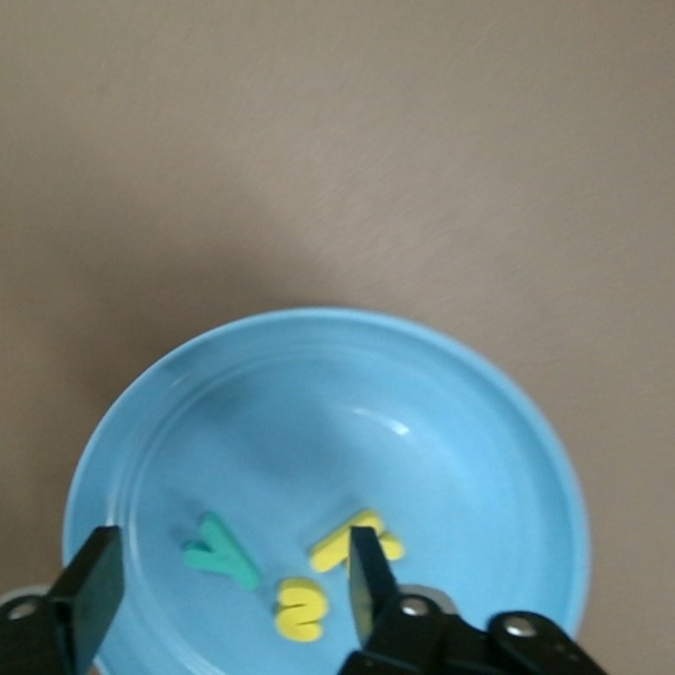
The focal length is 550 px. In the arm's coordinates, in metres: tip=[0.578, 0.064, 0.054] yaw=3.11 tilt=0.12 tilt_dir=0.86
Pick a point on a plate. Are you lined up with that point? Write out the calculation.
Plate: pixel (377, 395)
Going straight down, the gripper lands at: (253, 470)
Gap right in the image ≈ 0.049 m
Gap up in the image ≈ 0.032 m
Image right, in the arm's axes = (cos(yaw), sin(yaw)) = (cos(3.11), sin(3.11)) = (-1.000, 0.032)
Image up, in the arm's axes = (-sin(yaw), cos(yaw)) = (-0.032, -1.000)
Move = gap right × image right + gap up × image up = 0.049 × (-1.000, 0.032) + 0.032 × (-0.032, -1.000) = (-0.050, -0.030) m
New position = tip + move = (0.578, 0.064) + (-0.050, -0.030) = (0.528, 0.034) m
Length of the move = √((-0.050)² + (-0.030)²) = 0.058 m
Lined up (within 0.02 m)? 0.058 ≥ 0.02, so no
